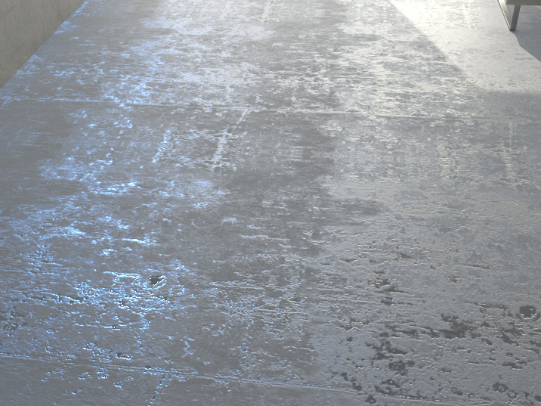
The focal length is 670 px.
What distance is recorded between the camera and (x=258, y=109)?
3179mm

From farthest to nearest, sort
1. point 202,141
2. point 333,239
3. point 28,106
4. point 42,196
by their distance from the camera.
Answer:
point 28,106
point 202,141
point 42,196
point 333,239

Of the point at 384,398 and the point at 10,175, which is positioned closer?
the point at 384,398

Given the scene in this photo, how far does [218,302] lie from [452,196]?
1.03 m

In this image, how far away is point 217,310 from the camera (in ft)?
7.05

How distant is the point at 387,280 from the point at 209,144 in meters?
1.08

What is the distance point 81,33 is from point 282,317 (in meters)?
2.55

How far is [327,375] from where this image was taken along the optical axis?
194cm

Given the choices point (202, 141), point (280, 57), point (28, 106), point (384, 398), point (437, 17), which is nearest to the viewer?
point (384, 398)

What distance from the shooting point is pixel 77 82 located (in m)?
3.43

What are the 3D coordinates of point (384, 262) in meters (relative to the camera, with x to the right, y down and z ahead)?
(0.39, 0.20, 2.32)

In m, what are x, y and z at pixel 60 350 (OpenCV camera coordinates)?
(-0.64, 0.45, 2.02)

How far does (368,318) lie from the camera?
83.3 inches

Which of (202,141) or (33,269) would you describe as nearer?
(33,269)

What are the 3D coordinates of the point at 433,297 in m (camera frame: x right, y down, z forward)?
(0.52, 0.30, 2.19)

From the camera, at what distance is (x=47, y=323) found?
2.11 m

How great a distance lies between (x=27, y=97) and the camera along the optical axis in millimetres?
3305

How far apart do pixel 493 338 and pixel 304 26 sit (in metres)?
2.44

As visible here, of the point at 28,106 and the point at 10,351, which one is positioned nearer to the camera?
the point at 10,351

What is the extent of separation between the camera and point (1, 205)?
260 centimetres

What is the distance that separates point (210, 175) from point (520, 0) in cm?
214

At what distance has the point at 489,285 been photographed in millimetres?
2229

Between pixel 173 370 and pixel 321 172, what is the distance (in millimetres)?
1124
